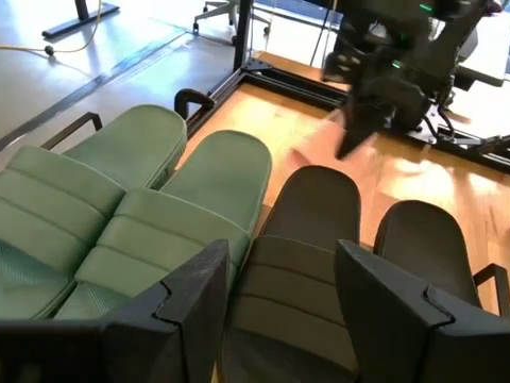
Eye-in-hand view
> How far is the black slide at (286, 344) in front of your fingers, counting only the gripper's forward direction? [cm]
5.7 centimetres
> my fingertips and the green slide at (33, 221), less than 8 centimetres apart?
no
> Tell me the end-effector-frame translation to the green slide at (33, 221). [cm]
14.0 centimetres left, 2.8 centimetres down, 8.8 centimetres forward
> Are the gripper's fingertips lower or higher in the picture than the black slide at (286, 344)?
higher
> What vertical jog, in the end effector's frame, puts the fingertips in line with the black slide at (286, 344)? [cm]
8.9 centimetres down
